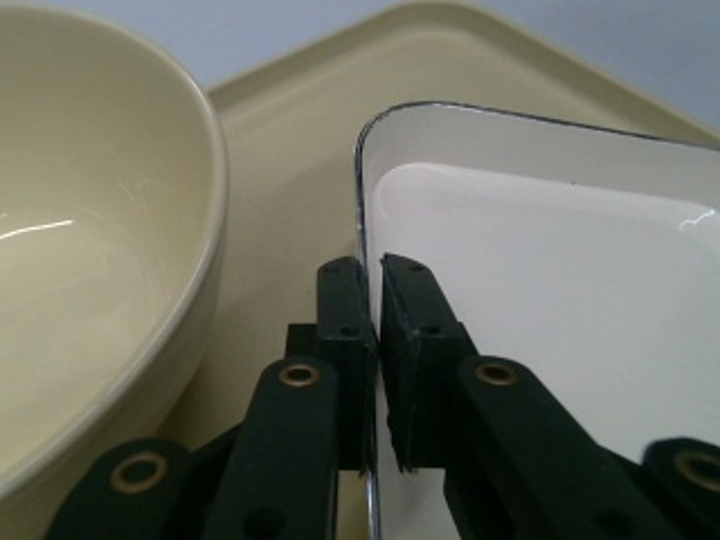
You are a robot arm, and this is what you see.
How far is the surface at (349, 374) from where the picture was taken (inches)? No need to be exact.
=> about 3 inches
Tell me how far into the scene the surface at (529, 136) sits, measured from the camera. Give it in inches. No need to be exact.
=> about 7 inches
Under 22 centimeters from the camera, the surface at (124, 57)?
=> yes
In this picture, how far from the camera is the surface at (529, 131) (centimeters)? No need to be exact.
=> about 17 centimeters
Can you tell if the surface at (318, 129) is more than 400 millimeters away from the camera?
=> no
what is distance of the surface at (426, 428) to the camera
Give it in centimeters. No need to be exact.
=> about 8 centimeters
